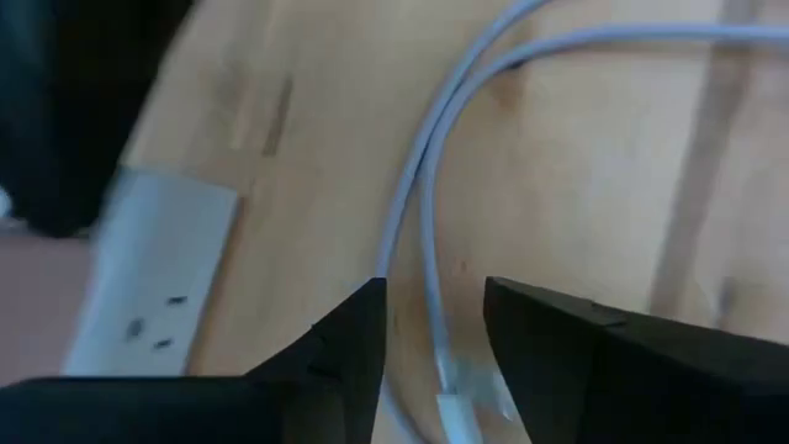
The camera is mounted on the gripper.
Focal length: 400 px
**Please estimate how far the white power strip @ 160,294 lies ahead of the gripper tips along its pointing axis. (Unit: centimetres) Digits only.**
1.5

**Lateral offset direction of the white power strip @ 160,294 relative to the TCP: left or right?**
left

